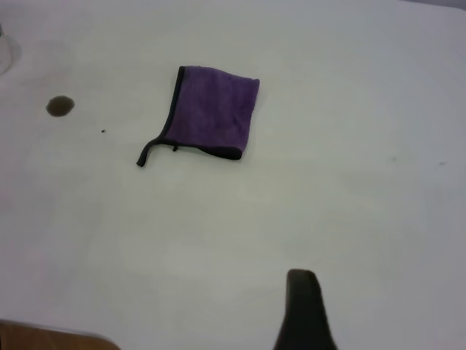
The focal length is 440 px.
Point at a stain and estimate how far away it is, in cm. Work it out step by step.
Location: (60, 106)
Edges: (48, 112), (72, 99)
Span in pixels = sqrt((72 - 48)^2 + (112 - 99)^2) = 27 px
Real span: about 3.4 cm
Distance from the camera = focal length * real span / span in pixels = 440 * 3.4 / 27 = 55.4 cm
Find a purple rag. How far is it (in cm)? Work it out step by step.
Location: (214, 101)
Edges: (169, 115), (248, 135)
Span in pixels = sqrt((248 - 169)^2 + (135 - 115)^2) = 81 px
Real span: about 10.6 cm
Distance from the camera = focal length * real span / span in pixels = 440 * 10.6 / 81 = 57.6 cm
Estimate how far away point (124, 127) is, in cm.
57.2
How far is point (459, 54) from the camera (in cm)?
65.9
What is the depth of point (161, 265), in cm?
47.9
